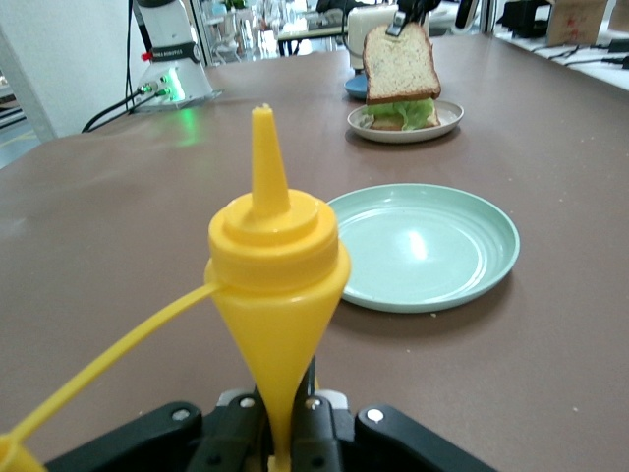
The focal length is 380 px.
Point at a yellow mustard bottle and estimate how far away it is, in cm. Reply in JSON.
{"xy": [278, 265], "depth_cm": 9.2}
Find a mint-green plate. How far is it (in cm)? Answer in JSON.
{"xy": [428, 246], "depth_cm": 36.5}
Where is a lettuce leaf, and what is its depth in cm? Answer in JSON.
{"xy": [416, 112], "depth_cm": 61.8}
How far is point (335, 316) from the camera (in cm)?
31.1
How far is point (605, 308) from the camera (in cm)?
28.3
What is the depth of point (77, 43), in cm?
109.7
